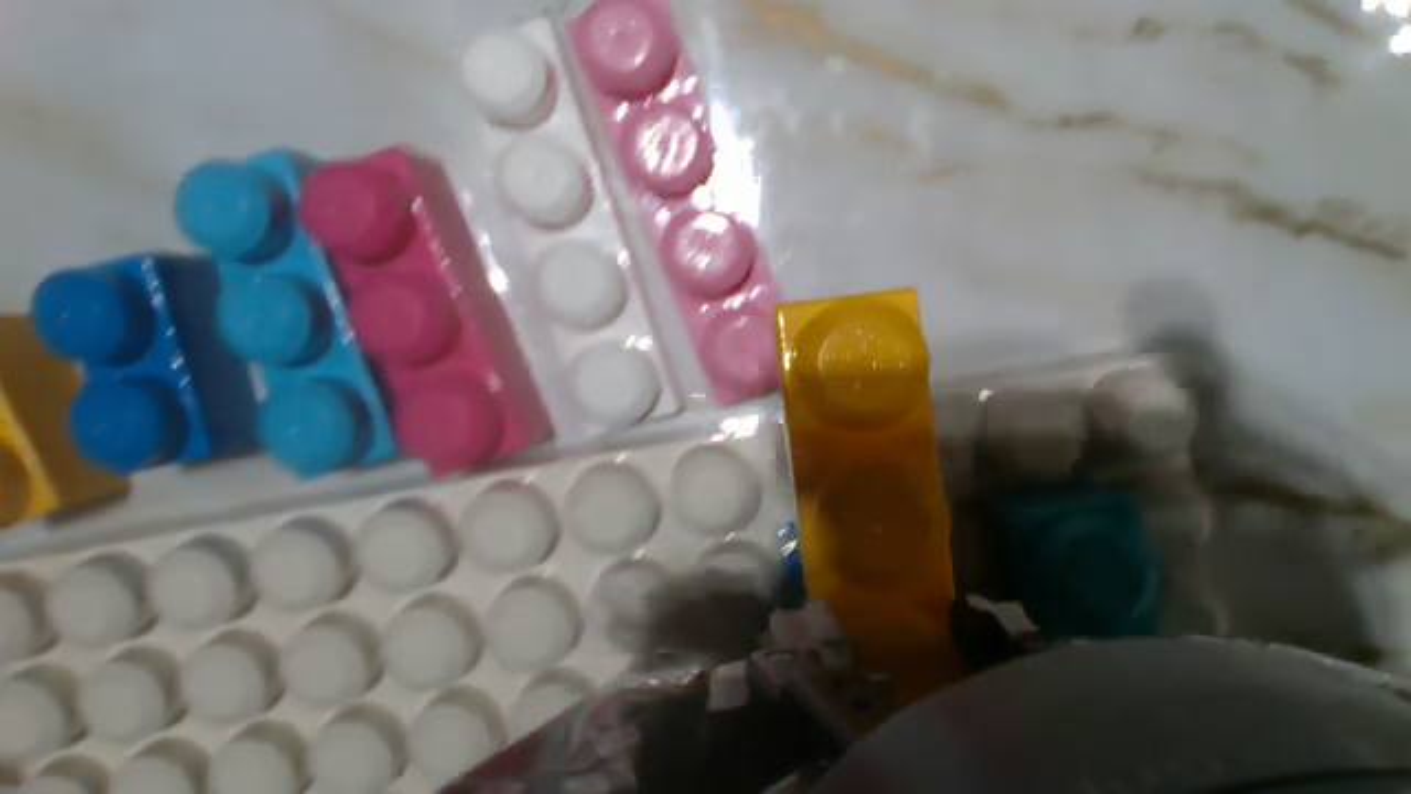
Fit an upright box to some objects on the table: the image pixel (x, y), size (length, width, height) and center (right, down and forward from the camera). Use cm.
white studded baseplate: [576, 301]; [12.0, 4.5, 3.8]; [-4.7, -4.7, 30.4] cm

